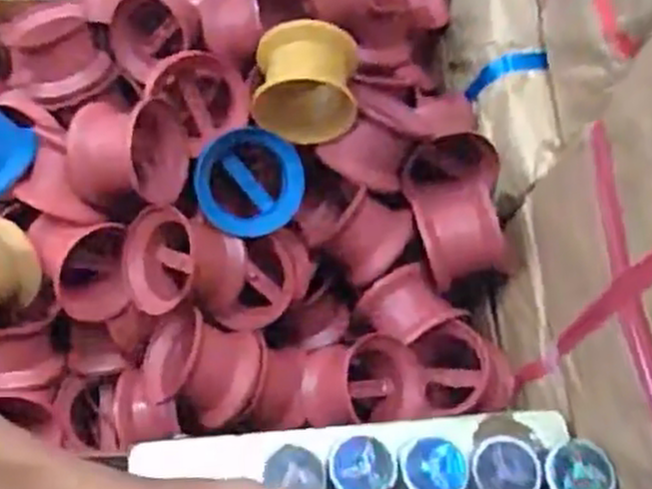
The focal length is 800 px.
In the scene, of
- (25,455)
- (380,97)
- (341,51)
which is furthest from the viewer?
(380,97)

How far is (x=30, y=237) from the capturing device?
2.688 ft

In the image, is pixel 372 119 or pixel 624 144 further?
pixel 372 119

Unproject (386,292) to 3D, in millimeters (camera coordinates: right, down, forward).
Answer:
(65, 53, 879)

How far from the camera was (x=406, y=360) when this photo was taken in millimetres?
851

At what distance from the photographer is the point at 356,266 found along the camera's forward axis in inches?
34.89

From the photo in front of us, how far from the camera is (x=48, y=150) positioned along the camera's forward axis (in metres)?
0.811

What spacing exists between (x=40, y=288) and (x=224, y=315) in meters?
0.201

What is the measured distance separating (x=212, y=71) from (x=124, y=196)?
0.210m

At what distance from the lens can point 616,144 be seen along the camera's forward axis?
693 mm

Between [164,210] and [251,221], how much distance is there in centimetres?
9.1

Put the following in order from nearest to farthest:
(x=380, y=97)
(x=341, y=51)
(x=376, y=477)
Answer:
1. (x=376, y=477)
2. (x=341, y=51)
3. (x=380, y=97)

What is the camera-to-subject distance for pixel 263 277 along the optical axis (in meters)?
0.860

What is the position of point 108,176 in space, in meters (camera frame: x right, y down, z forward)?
(-0.224, -0.070, 0.804)

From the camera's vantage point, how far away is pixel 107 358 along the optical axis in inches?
34.58

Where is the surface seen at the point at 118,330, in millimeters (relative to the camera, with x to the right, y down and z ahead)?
(-228, 95, 853)

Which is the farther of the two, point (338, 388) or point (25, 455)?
point (338, 388)

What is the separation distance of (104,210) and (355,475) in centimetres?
37.6

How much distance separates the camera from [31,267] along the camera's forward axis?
0.814 meters

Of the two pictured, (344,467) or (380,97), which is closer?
(344,467)

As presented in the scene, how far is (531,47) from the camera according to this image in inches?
38.14

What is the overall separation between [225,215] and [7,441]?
478 millimetres

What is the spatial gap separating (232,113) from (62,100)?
21.4 cm
